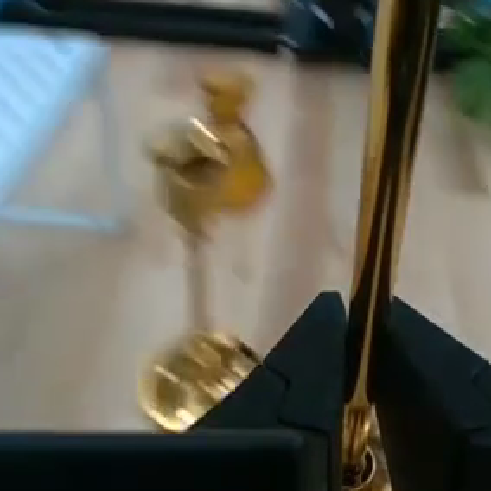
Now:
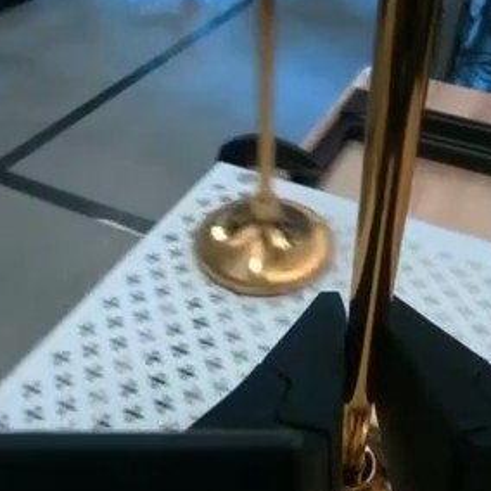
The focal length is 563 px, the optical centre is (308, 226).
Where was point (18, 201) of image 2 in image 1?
out of view
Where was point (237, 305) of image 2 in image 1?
out of view
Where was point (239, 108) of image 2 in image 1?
hidden
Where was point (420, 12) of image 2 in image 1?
on the gripper
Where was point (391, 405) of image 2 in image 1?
on the gripper
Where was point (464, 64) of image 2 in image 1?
out of view
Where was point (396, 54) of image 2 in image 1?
on the gripper
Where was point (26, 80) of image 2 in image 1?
out of view
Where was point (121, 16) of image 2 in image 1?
out of view
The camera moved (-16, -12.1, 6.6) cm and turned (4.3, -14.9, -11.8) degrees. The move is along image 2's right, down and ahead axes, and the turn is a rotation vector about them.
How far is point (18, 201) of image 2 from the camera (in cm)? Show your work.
Same point in image 1: out of view, so can't triangulate
Depth ≈ 181.6 cm
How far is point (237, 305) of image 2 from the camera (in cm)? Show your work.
Same point in image 1: out of view, so can't triangulate
Depth ≈ 25.8 cm
